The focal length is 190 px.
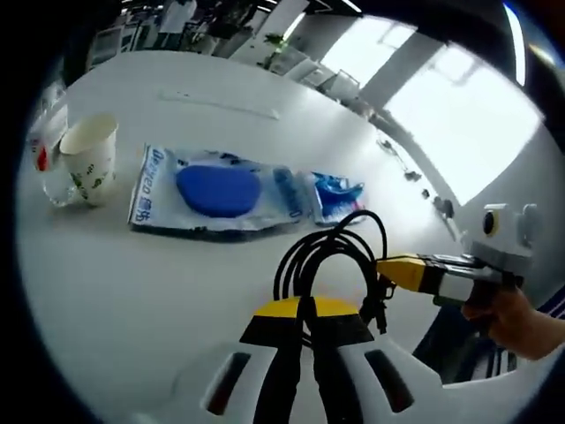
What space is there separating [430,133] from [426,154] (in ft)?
0.938

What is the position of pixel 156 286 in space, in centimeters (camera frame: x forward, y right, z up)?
(12.2, -12.8, -6.1)

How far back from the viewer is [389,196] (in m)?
0.516

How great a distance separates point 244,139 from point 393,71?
3.028 metres

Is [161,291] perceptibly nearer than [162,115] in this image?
Yes

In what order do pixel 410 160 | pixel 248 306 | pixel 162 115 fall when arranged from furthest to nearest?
pixel 410 160 > pixel 162 115 > pixel 248 306

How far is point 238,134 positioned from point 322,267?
0.265m

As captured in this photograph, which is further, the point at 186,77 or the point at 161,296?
the point at 186,77

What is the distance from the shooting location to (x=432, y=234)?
1.961 feet

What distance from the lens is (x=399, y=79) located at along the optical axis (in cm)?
189.1

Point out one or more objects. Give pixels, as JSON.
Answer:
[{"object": "table", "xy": [115, 301]}]

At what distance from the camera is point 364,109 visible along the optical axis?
1.773 meters

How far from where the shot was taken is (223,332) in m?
0.134

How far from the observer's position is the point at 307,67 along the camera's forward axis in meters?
1.301

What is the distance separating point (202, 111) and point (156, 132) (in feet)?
0.390

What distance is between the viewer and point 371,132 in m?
0.974

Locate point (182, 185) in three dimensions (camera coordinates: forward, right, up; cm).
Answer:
(17.9, -13.3, 3.7)

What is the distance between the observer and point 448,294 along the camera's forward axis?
114 millimetres
